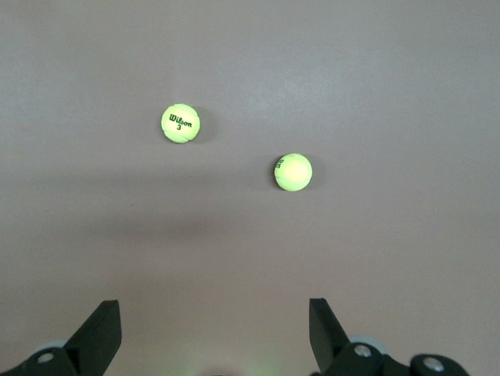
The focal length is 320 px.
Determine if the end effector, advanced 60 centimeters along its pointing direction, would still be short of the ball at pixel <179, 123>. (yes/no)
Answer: No.
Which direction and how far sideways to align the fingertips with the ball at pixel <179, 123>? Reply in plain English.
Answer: Compared with the fingertips, the ball at pixel <179, 123> sits off to the side by 0.082 meters to the left.
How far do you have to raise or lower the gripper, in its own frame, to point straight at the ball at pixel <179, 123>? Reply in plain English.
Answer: The gripper's vertical error to the ball at pixel <179, 123>, expressed in its own frame, is 0.124 meters up.
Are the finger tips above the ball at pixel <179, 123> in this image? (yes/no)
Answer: No.
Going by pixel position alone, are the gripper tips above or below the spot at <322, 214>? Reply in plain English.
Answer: The gripper tips appear below the spot at <322, 214> in the image.
